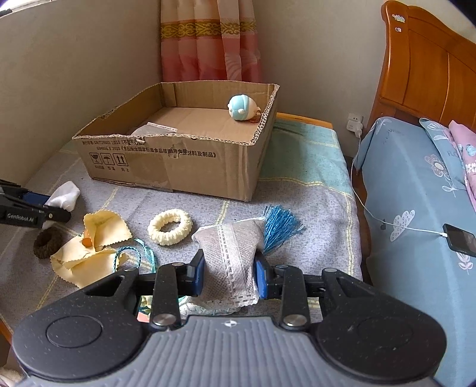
Operator: If the blue tassel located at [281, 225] is going to bump into the cream scrunchie by moving sideways, it has to move which way in the picture, right or left?
Robot: Left
Operator: If the blue tassel were turned to face the cream scrunchie, would it be facing to the left or right in the photo?
Robot: Left
